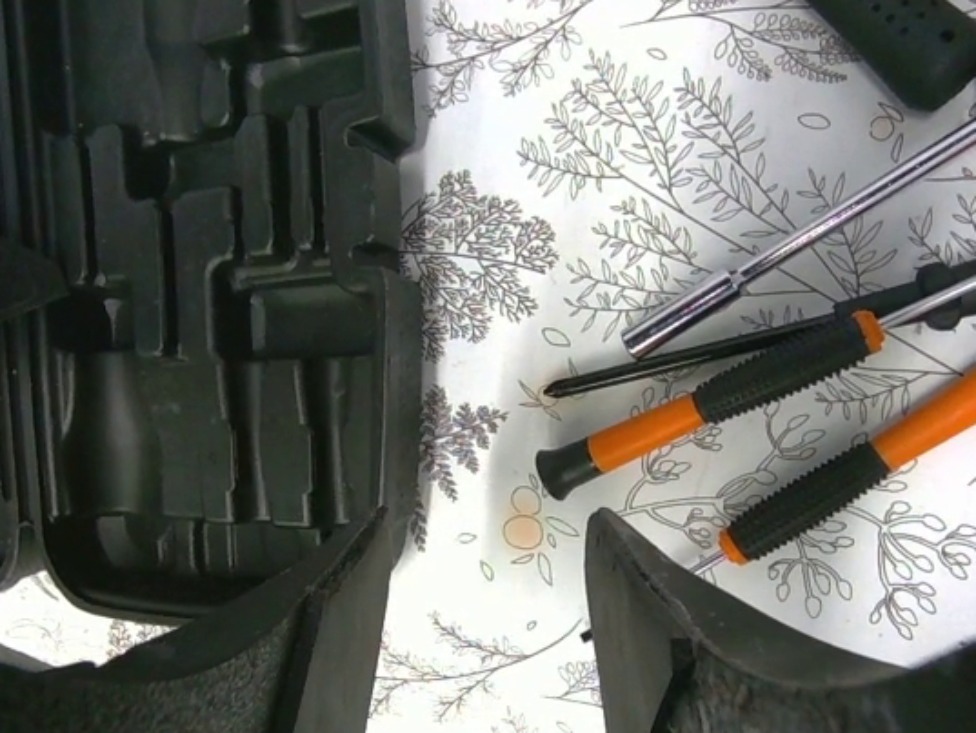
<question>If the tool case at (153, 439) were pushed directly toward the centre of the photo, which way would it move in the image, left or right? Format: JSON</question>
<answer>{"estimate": "right"}</answer>
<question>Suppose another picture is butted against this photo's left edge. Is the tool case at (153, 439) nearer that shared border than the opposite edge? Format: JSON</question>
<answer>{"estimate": "yes"}</answer>
